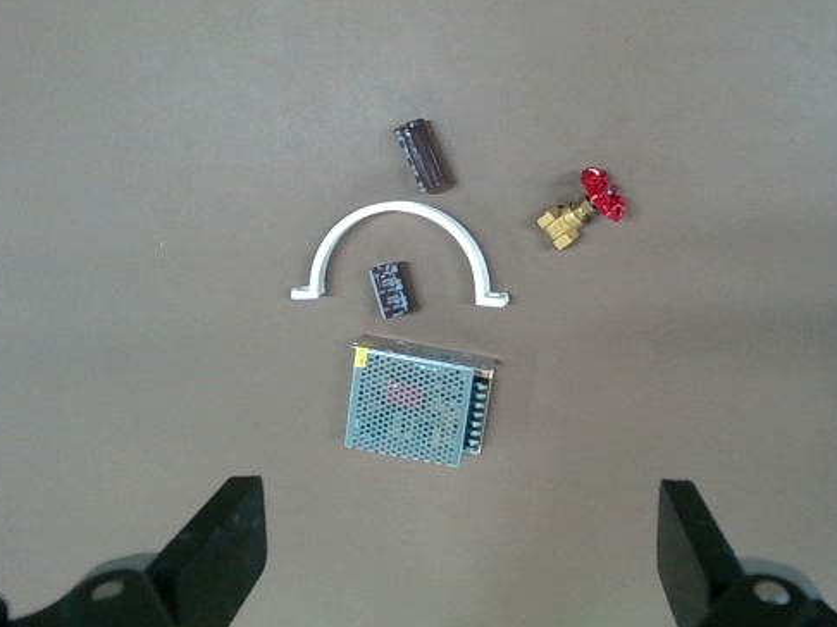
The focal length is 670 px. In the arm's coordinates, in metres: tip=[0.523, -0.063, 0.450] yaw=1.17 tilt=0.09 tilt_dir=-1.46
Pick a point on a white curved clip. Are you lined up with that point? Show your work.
White curved clip: at (488, 298)
Where the gripper would land: (530, 266)
Offset right in the image ≈ -0.038 m
Offset up in the image ≈ -0.026 m
Image right, in the arm's axes = (cos(yaw), sin(yaw)) = (cos(1.17), sin(1.17)) = (0.390, 0.921)
Image up, in the arm's axes = (-sin(yaw), cos(yaw)) = (-0.921, 0.390)
Move = offset right × image right + offset up × image up = -0.038 × (0.390, 0.921) + (-0.026) × (-0.921, 0.390) = (0.009, -0.045) m
Goal = tip + move = (0.523, -0.063) + (0.009, -0.045) = (0.532, -0.108) m
Length of the move = √(0.009² + (-0.045)²) = 0.046 m
Lined up (within 0.02 m)? 0.046 ≥ 0.02, so no
